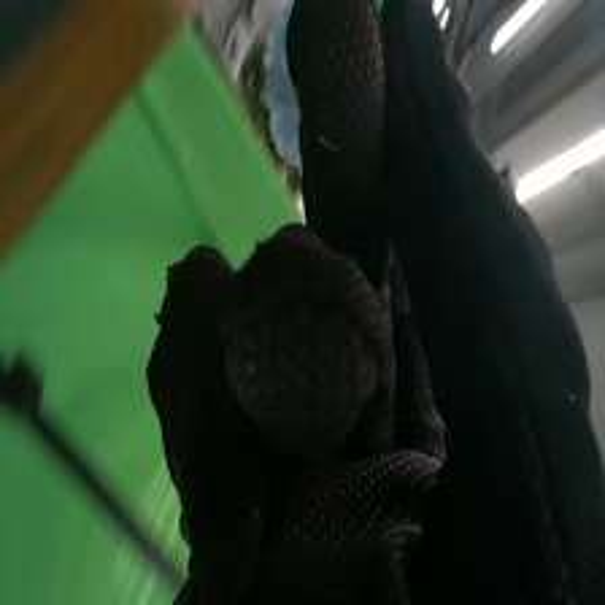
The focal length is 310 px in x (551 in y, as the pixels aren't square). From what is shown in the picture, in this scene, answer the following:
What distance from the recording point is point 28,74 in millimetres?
225

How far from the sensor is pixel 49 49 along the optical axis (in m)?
0.23

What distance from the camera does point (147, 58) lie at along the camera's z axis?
35.0 centimetres

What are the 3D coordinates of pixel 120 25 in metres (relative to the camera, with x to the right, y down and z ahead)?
(-0.177, -0.148, 0.289)

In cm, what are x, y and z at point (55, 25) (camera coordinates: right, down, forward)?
(-18.7, -11.5, 22.6)

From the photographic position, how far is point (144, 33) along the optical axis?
0.32 meters

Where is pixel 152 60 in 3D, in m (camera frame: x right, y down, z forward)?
(-0.182, -0.161, 0.361)

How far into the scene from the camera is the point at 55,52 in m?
0.24

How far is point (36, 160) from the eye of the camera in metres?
0.27

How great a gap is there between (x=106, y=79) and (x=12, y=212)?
0.352 feet

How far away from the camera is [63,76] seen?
255 mm

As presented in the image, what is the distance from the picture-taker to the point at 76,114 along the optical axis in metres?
0.29

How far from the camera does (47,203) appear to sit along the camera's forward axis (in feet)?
1.01
